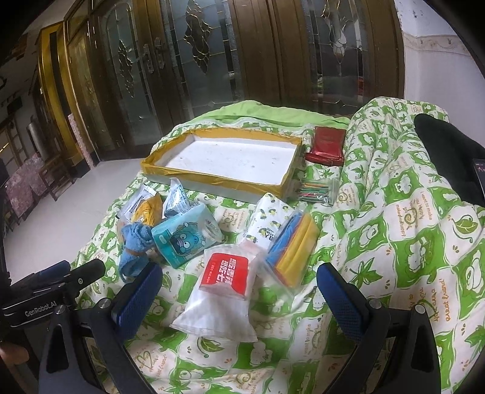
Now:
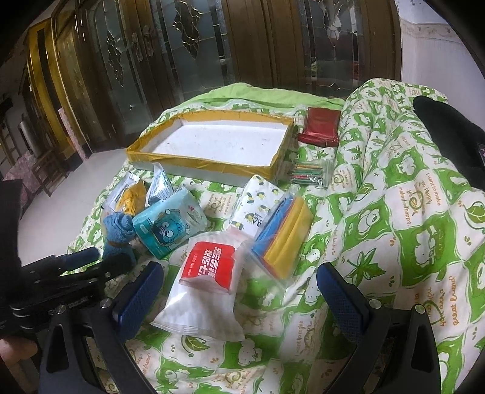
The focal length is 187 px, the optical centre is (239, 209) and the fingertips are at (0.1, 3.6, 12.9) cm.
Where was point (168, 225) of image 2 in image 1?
[186, 236]
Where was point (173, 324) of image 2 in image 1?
[191, 327]
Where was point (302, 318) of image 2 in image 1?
[310, 322]
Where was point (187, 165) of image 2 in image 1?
[202, 181]
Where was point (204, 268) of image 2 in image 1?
[222, 276]
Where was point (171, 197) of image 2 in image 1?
[189, 211]
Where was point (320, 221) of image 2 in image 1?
[325, 236]
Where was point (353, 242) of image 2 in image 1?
[355, 254]
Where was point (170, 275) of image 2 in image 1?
[186, 283]
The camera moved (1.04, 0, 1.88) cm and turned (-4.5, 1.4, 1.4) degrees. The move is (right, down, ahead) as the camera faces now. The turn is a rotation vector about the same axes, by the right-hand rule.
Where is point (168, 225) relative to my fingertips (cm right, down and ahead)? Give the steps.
In image 1: (186, 236)
Lens distortion: too large to triangulate
Estimated depth ≈ 19.7 cm
Right of the camera ≈ -7.9 cm
Down from the camera ≈ 1.7 cm
Offset = (right, down, depth) − fingertips = (-7.9, 1.7, 19.7) − (0.1, 3.6, 12.9) = (-8.0, -1.9, 6.8) cm
Between the fingers? no
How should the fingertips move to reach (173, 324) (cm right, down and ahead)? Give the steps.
In image 1: (191, 327)
Lens distortion: too large to triangulate
Estimated depth ≈ 12.0 cm
Right of the camera ≈ -5.2 cm
Down from the camera ≈ 9.1 cm
Offset = (right, down, depth) − fingertips = (-5.2, 9.1, 12.0) − (0.1, 3.6, 12.9) = (-5.3, 5.5, -0.9) cm
Between the fingers? no
